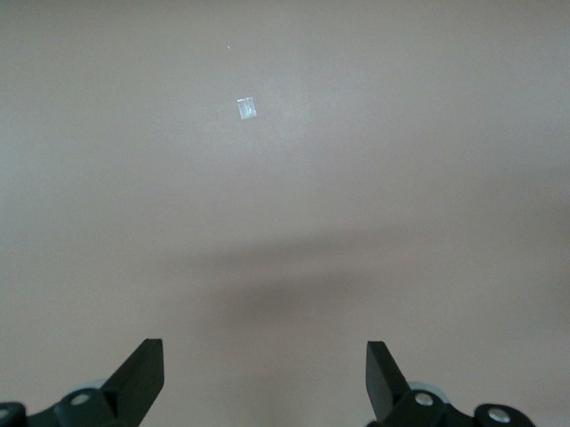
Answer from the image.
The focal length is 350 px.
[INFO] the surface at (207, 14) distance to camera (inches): 20
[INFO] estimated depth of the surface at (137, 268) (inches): 23
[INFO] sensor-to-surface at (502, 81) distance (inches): 21
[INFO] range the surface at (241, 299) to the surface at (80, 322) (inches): 11
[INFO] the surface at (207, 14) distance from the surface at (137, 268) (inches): 16
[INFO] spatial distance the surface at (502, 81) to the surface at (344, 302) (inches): 17
